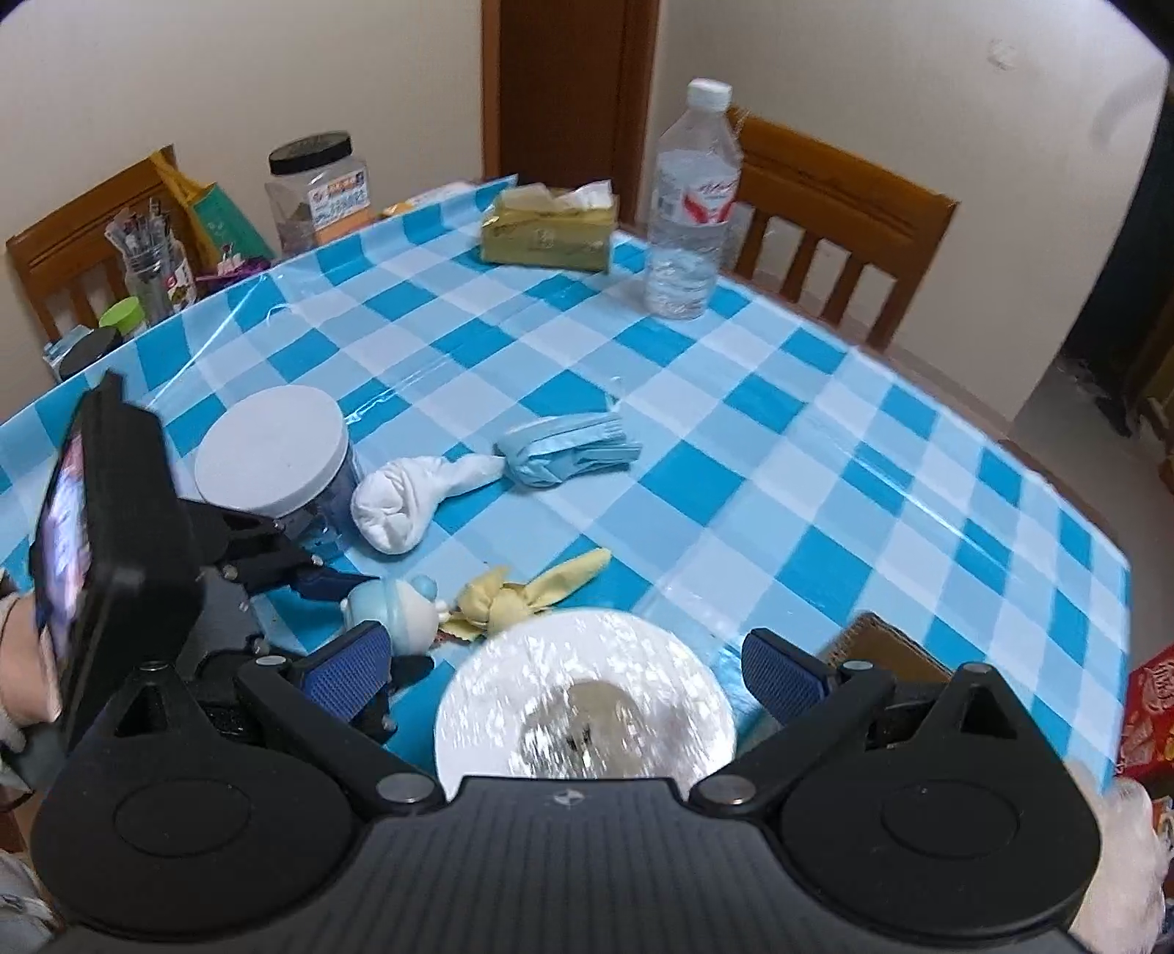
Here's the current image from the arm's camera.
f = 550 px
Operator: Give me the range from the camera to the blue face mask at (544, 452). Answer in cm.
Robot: 33.4 cm
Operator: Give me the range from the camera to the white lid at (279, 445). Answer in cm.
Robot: 28.0 cm
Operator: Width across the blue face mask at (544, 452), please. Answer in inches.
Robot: 1.5 in
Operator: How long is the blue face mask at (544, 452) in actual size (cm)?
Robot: 7.7 cm
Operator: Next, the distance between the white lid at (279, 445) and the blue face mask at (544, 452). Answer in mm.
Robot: 160 mm
